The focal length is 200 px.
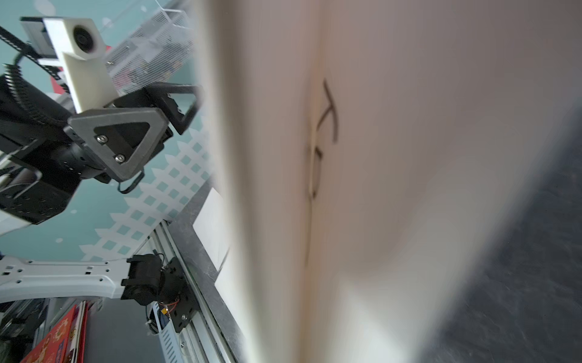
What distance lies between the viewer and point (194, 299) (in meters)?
0.51

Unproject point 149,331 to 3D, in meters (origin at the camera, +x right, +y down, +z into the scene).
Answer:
(-0.351, 0.375, 0.522)

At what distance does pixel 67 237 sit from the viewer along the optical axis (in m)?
0.61

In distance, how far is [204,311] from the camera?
48.6cm

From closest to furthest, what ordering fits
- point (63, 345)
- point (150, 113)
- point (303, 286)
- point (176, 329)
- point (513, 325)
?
1. point (150, 113)
2. point (513, 325)
3. point (303, 286)
4. point (176, 329)
5. point (63, 345)

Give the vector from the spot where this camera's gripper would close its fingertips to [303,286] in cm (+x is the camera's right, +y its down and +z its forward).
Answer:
(2.7, 11.5, 23.3)

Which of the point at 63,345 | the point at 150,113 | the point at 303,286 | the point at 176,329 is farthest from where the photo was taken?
the point at 63,345

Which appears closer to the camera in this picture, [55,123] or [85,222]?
[55,123]

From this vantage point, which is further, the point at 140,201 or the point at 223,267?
the point at 140,201

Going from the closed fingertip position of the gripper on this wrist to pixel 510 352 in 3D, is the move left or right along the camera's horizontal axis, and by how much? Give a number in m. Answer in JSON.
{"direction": "right", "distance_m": 0.236}

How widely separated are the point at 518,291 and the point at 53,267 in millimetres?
716

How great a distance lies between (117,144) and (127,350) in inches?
23.80

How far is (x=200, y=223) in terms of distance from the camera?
2.130 feet

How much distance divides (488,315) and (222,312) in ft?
1.51

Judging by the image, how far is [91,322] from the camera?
2.100ft

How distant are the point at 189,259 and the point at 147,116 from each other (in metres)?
0.52

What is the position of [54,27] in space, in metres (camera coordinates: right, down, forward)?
(-0.208, -0.124, 0.181)

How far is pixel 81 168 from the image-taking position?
0.845 ft

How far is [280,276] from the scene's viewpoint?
0.30 meters

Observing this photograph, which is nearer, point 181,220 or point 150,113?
point 150,113

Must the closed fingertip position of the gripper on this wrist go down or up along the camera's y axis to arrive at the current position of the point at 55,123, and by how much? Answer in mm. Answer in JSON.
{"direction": "up", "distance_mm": 104}

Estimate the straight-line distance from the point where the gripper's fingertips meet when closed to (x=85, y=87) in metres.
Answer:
0.27

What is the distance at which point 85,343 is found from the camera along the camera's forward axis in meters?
0.60

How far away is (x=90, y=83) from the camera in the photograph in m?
0.21

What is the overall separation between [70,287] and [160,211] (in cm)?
39.0

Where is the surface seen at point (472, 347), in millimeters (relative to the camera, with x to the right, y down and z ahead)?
(204, 175, 223)

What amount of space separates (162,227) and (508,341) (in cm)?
87.3
